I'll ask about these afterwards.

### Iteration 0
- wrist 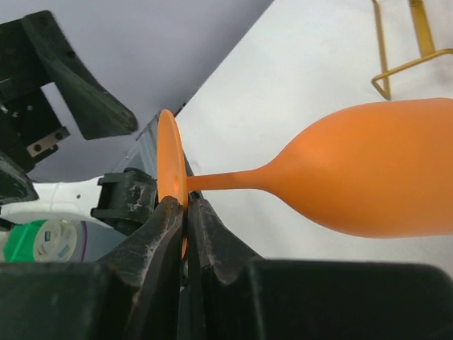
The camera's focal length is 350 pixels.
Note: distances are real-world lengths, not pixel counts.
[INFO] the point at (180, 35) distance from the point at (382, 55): 14.7 inches
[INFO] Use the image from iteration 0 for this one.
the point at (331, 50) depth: 19.3 inches

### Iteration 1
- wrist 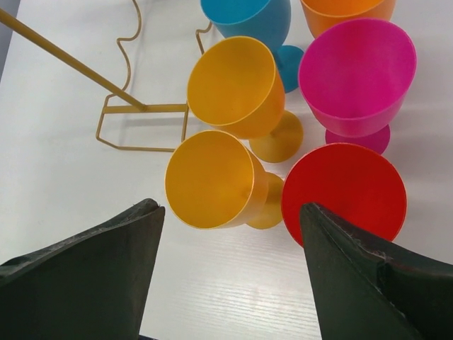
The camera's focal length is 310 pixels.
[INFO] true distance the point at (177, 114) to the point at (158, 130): 1.6 inches
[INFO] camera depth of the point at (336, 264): 3.8 inches
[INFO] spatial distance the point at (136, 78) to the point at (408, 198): 17.7 inches
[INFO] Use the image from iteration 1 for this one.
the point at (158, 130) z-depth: 19.2 inches
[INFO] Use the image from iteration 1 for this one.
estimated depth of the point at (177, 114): 18.9 inches
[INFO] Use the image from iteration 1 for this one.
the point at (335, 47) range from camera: 9.9 inches
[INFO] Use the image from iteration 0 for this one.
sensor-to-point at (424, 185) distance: 6.4 inches
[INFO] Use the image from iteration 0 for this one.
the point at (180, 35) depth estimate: 25.8 inches
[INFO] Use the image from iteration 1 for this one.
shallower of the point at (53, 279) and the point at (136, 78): The point at (53, 279)
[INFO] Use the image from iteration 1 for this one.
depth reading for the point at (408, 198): 13.2 inches
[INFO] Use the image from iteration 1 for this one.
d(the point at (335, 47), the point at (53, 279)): 10.1 inches
